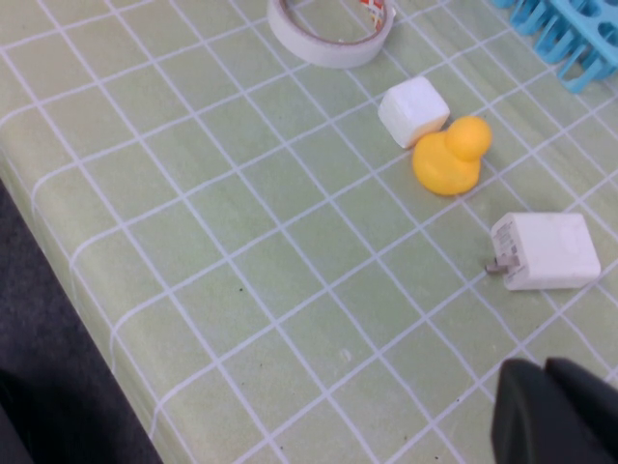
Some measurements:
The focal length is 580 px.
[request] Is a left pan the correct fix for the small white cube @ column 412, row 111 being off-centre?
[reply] no
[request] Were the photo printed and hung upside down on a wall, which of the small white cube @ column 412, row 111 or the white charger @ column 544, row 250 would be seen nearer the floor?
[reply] the small white cube
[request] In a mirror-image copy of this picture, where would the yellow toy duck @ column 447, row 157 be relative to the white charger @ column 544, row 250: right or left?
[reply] right
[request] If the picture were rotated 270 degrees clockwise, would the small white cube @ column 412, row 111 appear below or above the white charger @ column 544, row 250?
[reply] below
